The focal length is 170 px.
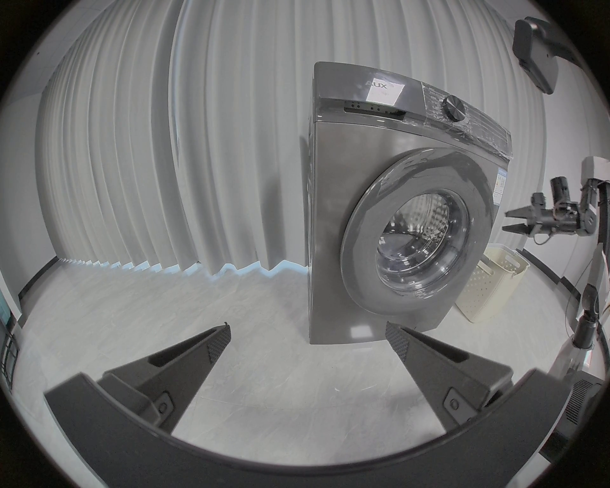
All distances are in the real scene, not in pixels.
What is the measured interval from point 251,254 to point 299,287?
0.383 m

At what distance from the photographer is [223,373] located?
0.480 metres

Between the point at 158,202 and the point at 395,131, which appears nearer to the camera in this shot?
the point at 395,131

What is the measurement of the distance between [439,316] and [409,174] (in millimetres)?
630

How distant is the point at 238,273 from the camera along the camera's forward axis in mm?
1018

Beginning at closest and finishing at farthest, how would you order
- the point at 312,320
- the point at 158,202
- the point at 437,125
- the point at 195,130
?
the point at 437,125 < the point at 312,320 < the point at 195,130 < the point at 158,202

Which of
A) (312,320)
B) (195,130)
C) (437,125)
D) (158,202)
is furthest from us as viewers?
(158,202)

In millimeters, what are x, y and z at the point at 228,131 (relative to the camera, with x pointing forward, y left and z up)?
(662, 369, 550)

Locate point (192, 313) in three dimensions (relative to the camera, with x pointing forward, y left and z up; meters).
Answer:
(0.715, 0.581, -0.360)

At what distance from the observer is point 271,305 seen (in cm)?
79.9

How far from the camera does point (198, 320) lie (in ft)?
2.237

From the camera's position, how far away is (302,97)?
0.588 meters

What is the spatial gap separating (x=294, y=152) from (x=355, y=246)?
0.608 metres

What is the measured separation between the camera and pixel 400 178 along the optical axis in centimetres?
29.6

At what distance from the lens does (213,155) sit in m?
0.702

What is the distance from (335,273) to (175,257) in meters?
1.065

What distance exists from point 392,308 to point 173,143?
1238 millimetres

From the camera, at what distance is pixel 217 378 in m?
0.458

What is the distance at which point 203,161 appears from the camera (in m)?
0.740

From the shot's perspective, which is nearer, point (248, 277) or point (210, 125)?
point (210, 125)

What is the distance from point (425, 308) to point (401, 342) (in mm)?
602

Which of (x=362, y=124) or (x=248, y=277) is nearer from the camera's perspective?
(x=362, y=124)

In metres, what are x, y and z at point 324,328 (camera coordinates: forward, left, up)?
(0.530, -0.069, -0.294)
